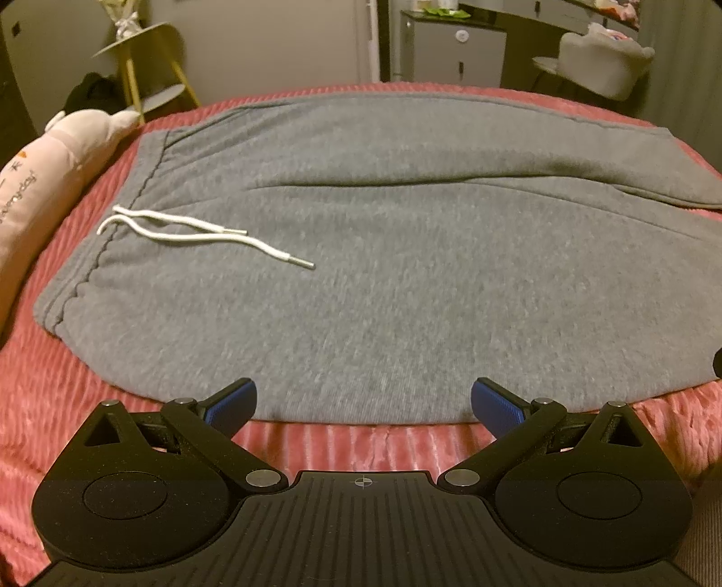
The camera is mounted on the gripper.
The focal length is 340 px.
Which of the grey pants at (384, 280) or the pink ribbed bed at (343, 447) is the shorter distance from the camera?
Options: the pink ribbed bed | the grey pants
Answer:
the pink ribbed bed
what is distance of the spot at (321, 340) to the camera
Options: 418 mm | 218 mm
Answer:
218 mm
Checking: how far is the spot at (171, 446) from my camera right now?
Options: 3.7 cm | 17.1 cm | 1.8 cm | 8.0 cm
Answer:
8.0 cm
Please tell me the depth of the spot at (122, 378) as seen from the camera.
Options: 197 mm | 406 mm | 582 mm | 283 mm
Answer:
197 mm
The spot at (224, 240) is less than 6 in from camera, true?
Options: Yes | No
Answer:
No
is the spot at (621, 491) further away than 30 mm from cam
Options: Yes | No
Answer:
Yes
